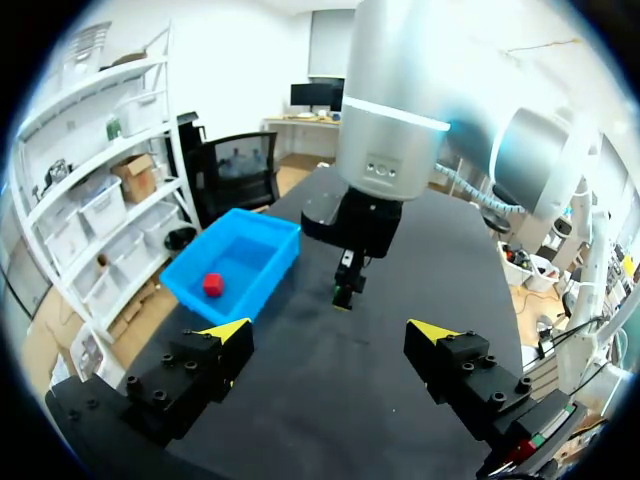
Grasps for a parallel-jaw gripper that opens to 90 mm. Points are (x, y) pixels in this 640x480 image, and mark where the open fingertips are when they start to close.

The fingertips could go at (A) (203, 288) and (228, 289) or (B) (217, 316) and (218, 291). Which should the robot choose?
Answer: A

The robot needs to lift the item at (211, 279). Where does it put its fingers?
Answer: [[200, 294], [230, 282]]

